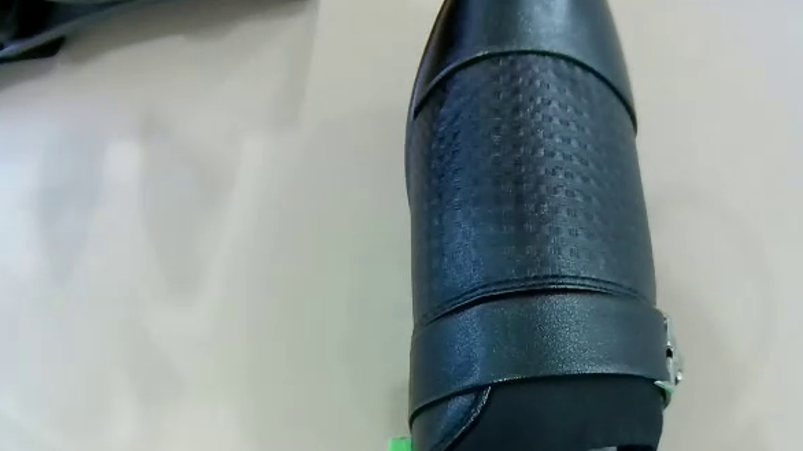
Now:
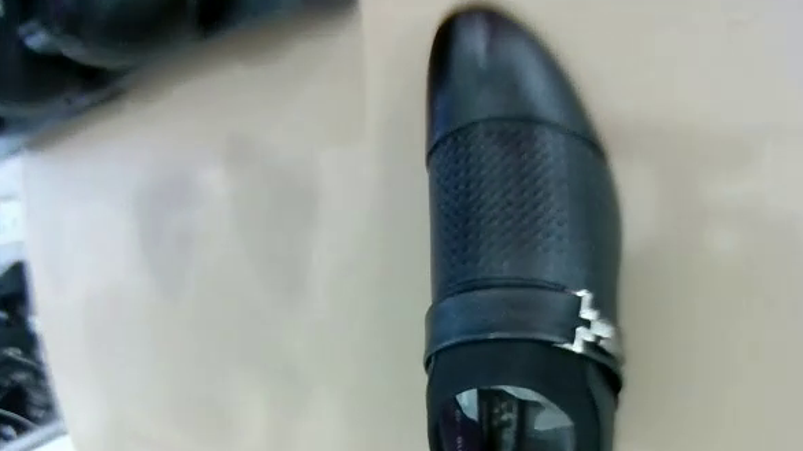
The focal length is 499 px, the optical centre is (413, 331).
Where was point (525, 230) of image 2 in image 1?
moved
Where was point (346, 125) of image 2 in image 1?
[278, 114]
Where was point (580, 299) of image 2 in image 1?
moved
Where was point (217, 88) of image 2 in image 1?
[150, 58]
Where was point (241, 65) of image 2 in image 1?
[181, 37]
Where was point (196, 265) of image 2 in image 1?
[91, 248]
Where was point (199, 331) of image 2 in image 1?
[84, 322]
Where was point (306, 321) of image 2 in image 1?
[200, 323]
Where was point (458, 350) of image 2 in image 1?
moved
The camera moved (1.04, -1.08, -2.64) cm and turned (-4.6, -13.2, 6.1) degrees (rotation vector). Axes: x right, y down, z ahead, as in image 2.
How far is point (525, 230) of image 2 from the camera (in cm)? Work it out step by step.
Same point in image 1: it moved, so can't triangulate
Depth ≈ 19.2 cm
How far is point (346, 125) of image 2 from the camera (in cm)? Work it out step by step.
Same point in image 1: (278, 114)
Lens distortion: too large to triangulate
Depth ≈ 27.1 cm
